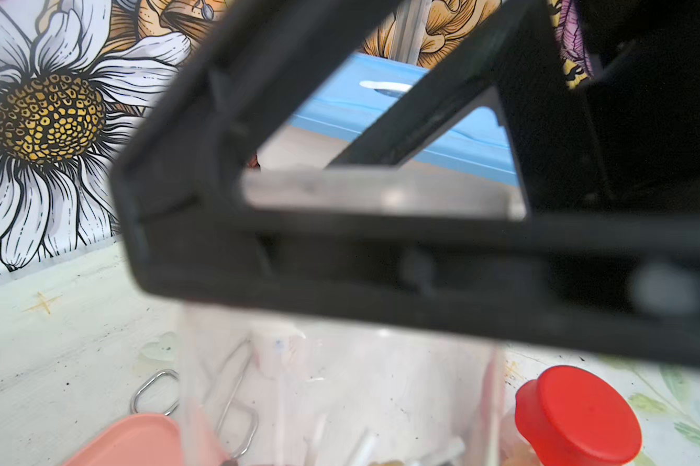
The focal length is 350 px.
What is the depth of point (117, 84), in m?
0.40
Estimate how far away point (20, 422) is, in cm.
28.6
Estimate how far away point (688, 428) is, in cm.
36.2
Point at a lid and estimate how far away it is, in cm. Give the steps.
Position in the image: (575, 419)
Edges: (537, 455), (620, 395)
Apparent size = √((620 − 537)² + (455 − 395)²) = 102 px
Real size ≈ 7.2 cm
Distance from the camera = focal length × real size / apparent size = 350 × 7.2 / 102 = 24.7 cm
